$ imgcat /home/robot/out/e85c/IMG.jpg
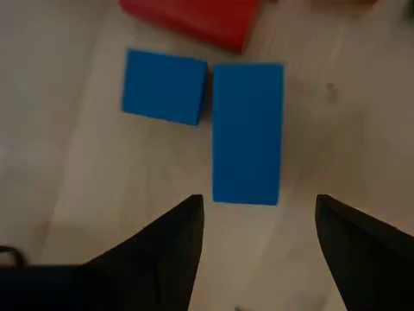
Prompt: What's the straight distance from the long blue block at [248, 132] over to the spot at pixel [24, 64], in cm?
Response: 14.0

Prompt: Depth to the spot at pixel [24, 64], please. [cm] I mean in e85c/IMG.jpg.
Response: 17.1

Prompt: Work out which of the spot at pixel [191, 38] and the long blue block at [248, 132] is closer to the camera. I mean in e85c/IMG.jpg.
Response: long blue block at [248, 132]

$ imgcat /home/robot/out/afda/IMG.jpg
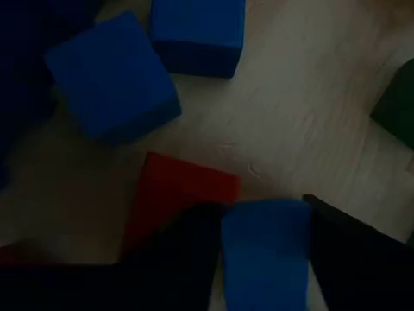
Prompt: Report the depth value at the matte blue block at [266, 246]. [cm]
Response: 8.9

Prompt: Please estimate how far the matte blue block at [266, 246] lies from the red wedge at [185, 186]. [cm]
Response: 3.3

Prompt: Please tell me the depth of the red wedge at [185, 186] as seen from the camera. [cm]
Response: 8.8

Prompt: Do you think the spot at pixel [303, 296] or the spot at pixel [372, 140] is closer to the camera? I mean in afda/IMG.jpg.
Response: spot at pixel [303, 296]

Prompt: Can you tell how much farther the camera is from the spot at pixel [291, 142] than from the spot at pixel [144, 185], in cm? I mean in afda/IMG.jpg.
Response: 2.5

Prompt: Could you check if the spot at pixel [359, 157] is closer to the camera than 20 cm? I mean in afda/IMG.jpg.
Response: yes

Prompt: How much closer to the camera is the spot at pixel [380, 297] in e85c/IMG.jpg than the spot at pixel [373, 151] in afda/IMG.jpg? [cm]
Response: 5.2

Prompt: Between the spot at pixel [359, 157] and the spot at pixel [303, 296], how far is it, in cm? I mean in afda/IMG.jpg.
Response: 6.2

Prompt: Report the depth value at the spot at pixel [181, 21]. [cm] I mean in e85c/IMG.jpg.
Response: 12.8

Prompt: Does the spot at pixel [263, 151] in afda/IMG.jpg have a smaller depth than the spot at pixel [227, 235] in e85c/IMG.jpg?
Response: yes

